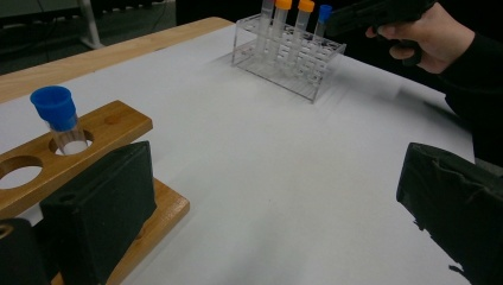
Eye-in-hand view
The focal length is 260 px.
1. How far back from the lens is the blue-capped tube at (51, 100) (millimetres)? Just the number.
125
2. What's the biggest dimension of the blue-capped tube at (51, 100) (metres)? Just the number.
0.039
